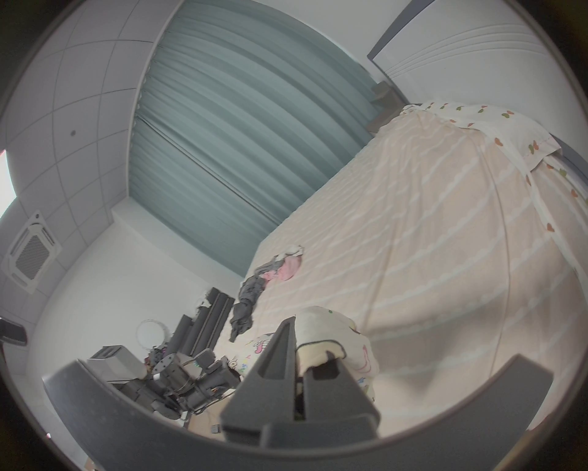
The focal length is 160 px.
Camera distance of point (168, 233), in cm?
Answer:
239.1 centimeters
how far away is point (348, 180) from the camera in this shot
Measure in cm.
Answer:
91.5 centimeters
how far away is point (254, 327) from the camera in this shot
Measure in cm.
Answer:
75.1 centimeters
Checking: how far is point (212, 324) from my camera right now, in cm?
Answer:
215.4 centimeters
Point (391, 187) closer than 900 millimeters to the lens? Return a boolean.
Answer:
true
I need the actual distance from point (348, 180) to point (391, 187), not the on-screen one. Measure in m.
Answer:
0.453 meters
